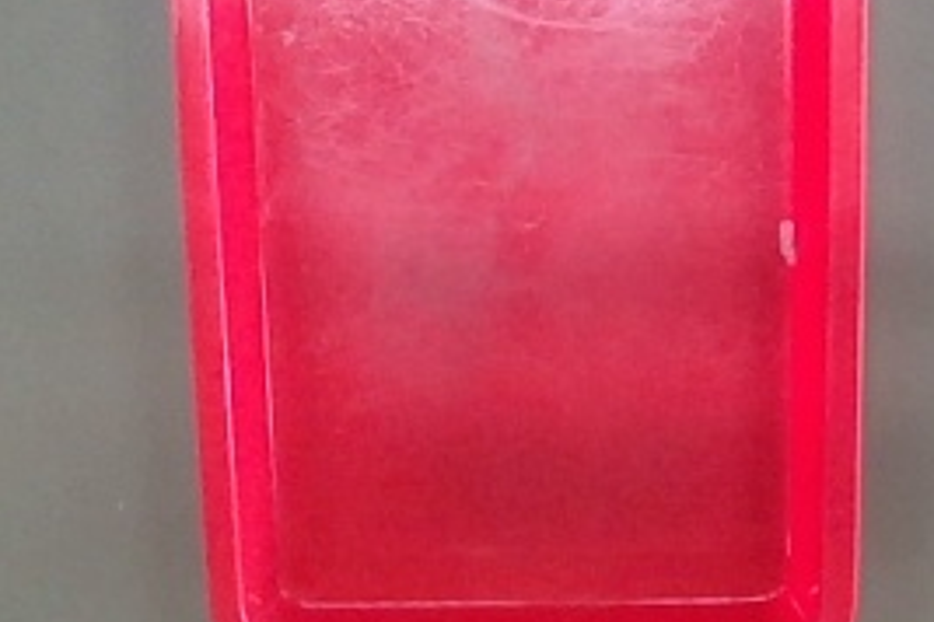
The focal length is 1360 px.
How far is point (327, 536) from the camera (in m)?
0.579
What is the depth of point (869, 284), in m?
0.560
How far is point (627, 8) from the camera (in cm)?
54.5
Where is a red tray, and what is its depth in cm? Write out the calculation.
Position in the image: (526, 110)
Opposite edges: (193, 273), (858, 267)
Size in pixels = √((858 − 193)² + (273 − 267)²) = 665 px
True size ≈ 26.2 cm
Distance = focal length × true size ÷ size in pixels = 1360 × 26.2 ÷ 665 = 53.6 cm
